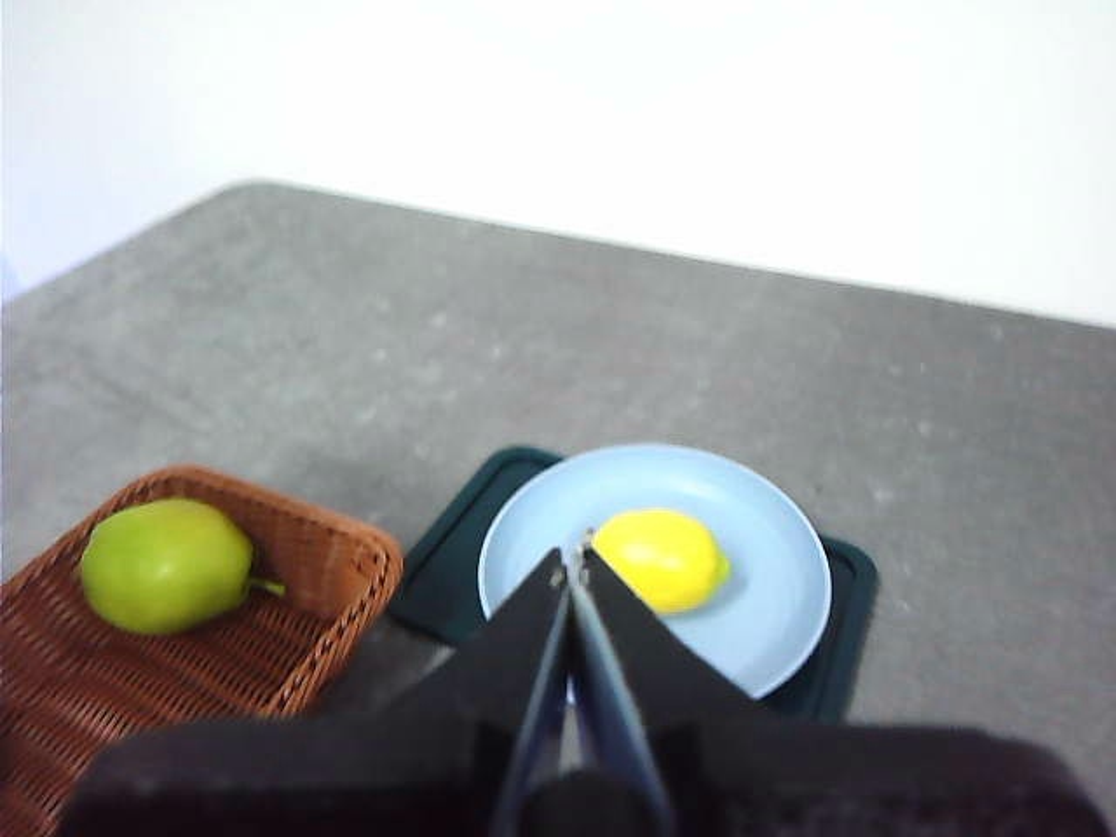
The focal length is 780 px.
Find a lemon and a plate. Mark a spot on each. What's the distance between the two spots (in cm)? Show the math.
Lemon: at (663, 558), depth ≈ 42.3 cm
Plate: at (785, 585), depth ≈ 45.9 cm
Gap across the image ≈ 7.8 cm
Depth gap = 45.9 - 42.3 = 3.6 cm
Total distance = sqrt(gap across the image^2 + depth gap^2) = sqrt(7.8^2 + 3.6^2) = 8.6 cm
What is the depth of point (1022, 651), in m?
0.435
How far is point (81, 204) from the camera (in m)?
1.213
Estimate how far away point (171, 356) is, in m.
0.720
